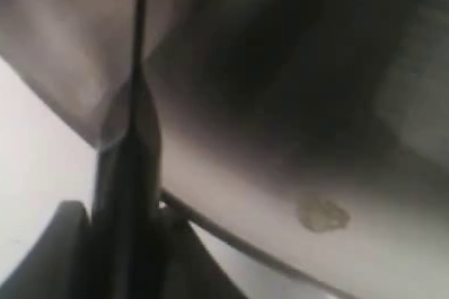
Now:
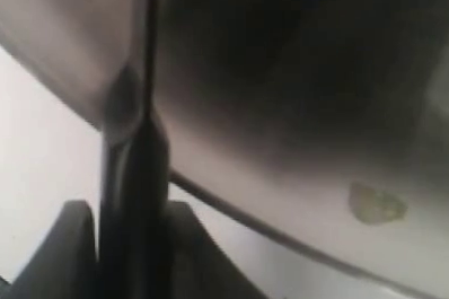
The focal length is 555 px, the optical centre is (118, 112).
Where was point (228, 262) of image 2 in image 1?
on the gripper
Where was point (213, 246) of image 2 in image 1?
on the gripper
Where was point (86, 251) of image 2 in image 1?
on the gripper
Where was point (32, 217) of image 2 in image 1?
out of view
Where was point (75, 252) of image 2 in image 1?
on the gripper
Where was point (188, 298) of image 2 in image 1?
on the gripper
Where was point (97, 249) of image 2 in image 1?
on the gripper
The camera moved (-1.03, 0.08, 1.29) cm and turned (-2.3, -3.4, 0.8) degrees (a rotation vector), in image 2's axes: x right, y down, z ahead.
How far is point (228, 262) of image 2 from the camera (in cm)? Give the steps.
Match in image 1: it moves with the camera, so can't triangulate
Estimated depth ≈ 9.1 cm
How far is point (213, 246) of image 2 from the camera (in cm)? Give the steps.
Match in image 1: it moves with the camera, so can't triangulate
Estimated depth ≈ 9.6 cm
